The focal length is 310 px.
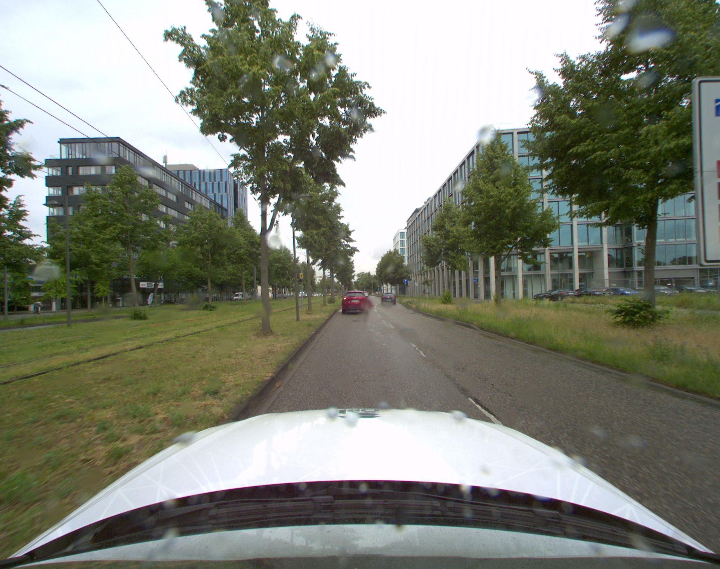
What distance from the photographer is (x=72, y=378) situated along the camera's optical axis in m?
5.34

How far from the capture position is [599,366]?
20.4 feet

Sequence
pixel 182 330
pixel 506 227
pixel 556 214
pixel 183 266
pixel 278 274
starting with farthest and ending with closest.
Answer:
pixel 278 274 → pixel 183 266 → pixel 506 227 → pixel 556 214 → pixel 182 330

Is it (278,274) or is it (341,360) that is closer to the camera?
(341,360)

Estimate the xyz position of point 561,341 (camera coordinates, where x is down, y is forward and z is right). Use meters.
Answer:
(1.39, 7.88, 4.96)

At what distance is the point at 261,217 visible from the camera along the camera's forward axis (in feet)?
31.8

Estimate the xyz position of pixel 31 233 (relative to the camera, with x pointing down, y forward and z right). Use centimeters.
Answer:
(-371, 2235, -2434)

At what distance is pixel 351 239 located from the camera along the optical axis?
30235mm

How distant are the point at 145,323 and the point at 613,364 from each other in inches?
792

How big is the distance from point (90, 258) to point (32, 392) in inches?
1237

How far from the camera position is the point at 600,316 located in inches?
518

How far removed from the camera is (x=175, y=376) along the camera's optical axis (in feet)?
16.5

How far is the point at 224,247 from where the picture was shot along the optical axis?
30.4 metres

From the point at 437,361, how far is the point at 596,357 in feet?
10.4

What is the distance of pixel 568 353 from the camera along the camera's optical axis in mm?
7290

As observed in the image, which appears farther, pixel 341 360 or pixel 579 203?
pixel 579 203

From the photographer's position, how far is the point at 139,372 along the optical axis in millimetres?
5740

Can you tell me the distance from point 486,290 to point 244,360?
52.9 meters

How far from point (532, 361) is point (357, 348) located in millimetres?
4112

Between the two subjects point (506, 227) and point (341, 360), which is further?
point (506, 227)

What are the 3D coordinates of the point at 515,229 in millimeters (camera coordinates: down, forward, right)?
(-3256, 19132, 9292)

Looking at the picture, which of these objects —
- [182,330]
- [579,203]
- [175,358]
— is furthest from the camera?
[182,330]

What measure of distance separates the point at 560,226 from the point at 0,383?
21548 mm
